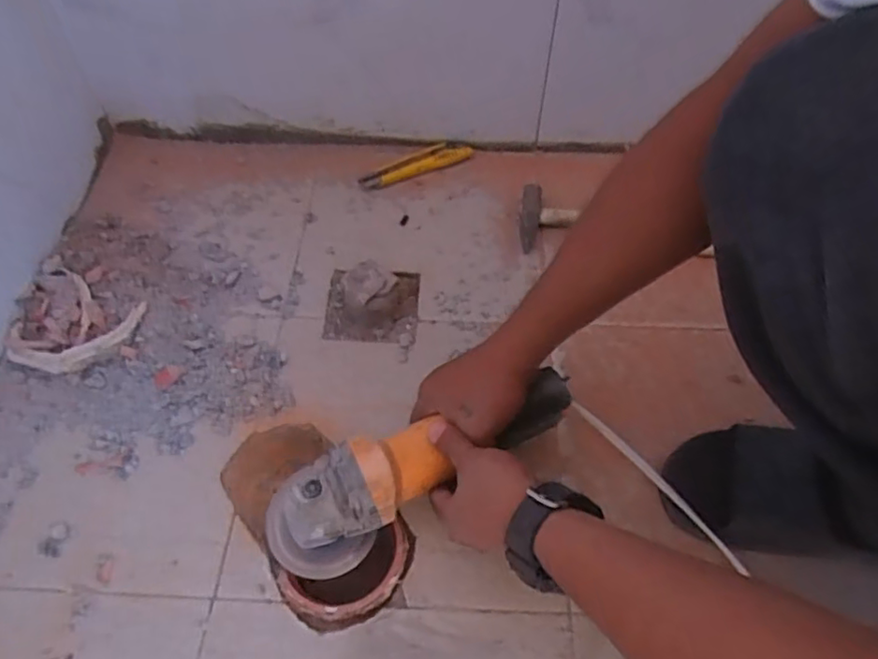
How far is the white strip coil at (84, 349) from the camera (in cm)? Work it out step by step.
Opposite edges: (5, 355), (147, 302)
True size ≈ 16.0 cm
Size in the image = √((147 − 5)² + (355 − 302)²) = 152 px
Focal length ≈ 620 px
Distance from the camera = focal length × true size / size in the image = 620 × 16.0 / 152 = 65.3 cm
